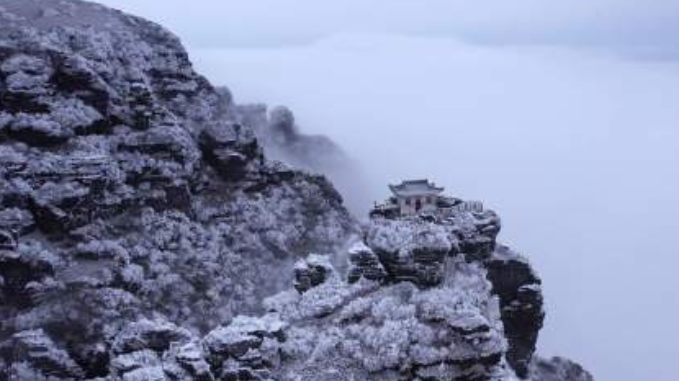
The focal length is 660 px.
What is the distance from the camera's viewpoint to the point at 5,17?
6695 cm

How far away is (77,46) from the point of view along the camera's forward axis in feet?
217

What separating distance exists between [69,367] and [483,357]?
3096 cm

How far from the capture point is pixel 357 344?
34.6 metres

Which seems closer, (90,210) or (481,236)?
(481,236)

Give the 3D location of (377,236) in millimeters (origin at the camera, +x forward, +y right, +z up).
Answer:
(39545, 2315, -2782)

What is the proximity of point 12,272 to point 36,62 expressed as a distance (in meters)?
18.8

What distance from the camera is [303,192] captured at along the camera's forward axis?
72.0 m

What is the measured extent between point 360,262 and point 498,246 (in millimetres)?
20514

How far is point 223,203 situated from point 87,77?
53.5ft

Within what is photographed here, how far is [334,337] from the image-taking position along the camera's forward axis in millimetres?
35398

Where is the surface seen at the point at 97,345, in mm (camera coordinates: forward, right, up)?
(49199, -17132, -11187)

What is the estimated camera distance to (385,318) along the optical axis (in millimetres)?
35741

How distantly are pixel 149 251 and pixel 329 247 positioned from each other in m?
18.1

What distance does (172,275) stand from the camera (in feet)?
189

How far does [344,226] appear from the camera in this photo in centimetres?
7140

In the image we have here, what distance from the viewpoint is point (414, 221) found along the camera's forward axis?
4072 cm

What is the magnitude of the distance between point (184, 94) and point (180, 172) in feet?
37.8

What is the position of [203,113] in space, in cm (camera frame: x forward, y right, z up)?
(7083, -1385, 790)

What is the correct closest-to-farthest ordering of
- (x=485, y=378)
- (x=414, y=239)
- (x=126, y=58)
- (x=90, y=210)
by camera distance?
(x=485, y=378) → (x=414, y=239) → (x=90, y=210) → (x=126, y=58)

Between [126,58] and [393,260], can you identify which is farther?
[126,58]

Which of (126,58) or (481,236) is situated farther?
(126,58)

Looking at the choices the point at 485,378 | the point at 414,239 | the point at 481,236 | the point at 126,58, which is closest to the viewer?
the point at 485,378
